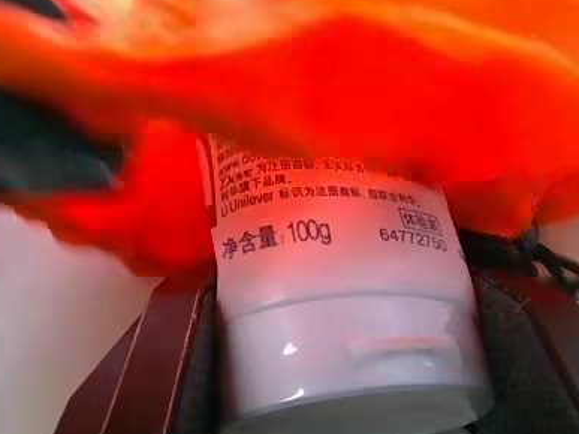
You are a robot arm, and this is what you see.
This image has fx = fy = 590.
The depth of the white tube at pixel (337,328) is 71 mm.
In this image, the depth of the spot at pixel (99,145) is roughly 66 mm.
The spot at pixel (208,250) is at a depth of 102 mm.
The Euclidean distance from the white tube at pixel (337,328) to the spot at pixel (527,147) measures 39 mm.
